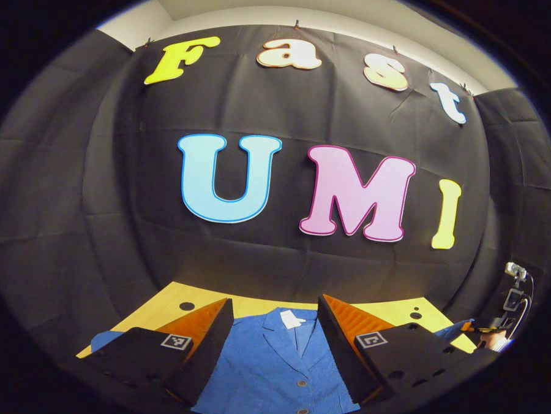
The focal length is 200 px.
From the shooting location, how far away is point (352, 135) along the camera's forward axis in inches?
21.18

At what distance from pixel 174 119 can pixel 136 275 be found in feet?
2.461

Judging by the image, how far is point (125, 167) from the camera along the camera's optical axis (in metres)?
0.605

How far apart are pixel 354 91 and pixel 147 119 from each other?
75.6cm

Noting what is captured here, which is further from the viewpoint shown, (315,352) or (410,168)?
(410,168)

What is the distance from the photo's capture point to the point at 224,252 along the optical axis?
2.092 ft

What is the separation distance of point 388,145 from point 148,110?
2.866 feet

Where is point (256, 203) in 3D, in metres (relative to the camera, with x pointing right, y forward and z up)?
(-0.057, 0.596, 0.011)

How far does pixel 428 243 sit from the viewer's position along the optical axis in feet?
1.772

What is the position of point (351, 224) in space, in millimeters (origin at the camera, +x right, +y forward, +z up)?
(237, 578, -59)

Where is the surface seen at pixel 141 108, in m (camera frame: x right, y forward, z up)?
(-0.534, 0.553, 0.457)

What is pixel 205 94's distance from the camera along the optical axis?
544 millimetres

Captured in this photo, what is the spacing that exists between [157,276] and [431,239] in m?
1.120

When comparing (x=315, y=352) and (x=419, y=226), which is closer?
(x=315, y=352)

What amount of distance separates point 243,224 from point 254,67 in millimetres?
629

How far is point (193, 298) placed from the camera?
0.601m

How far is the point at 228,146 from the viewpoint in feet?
1.882

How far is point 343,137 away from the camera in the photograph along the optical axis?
54.2 cm

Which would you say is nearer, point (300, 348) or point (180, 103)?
point (300, 348)

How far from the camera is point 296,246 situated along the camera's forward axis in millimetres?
617

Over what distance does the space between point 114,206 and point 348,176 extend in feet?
2.908
